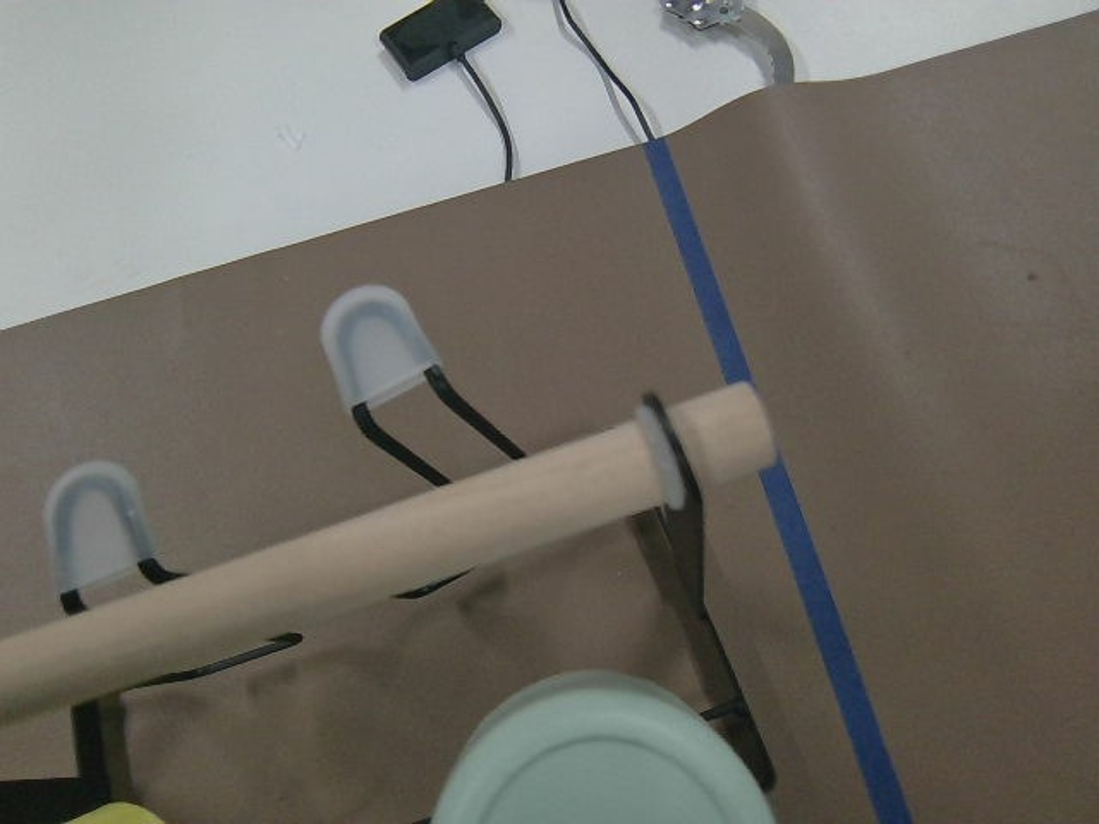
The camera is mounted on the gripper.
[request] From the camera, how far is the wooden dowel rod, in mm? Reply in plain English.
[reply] Estimated at 120 millimeters.
